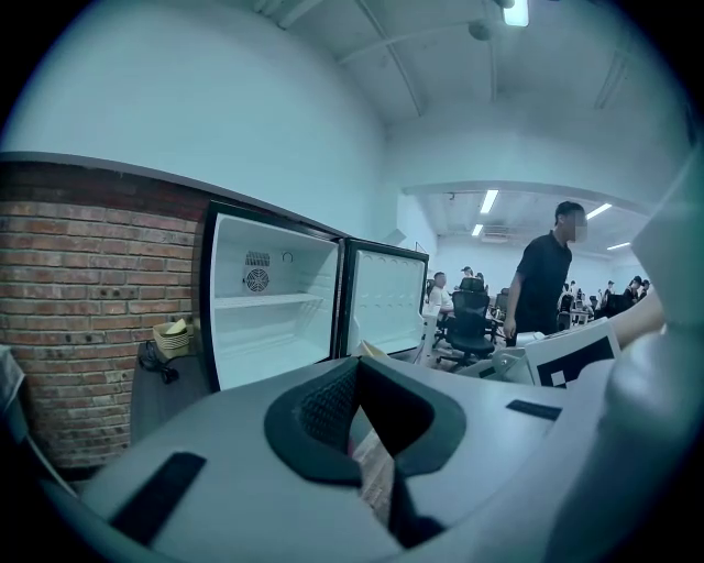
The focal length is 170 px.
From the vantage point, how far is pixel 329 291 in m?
0.592

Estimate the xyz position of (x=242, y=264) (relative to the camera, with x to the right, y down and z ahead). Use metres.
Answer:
(-0.379, -0.048, 0.508)

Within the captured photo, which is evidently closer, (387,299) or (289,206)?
(387,299)

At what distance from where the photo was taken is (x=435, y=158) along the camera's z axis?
5.017ft

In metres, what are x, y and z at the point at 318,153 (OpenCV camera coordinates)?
(-0.238, -0.863, 0.972)

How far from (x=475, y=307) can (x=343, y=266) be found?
2137 mm

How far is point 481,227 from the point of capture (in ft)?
12.563

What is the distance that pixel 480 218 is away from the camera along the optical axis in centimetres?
361.3

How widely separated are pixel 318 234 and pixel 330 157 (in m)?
0.958

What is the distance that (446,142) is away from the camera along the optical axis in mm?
1431

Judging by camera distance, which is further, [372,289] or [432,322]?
[432,322]

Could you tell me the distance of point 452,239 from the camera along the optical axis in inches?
171.19

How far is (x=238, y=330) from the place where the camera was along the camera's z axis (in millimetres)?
502

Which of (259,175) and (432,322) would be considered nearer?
(259,175)

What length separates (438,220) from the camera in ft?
13.239

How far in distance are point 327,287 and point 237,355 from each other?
0.396 m

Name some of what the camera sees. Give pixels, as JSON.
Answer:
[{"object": "person", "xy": [545, 280]}]

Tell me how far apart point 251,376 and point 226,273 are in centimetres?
33.0
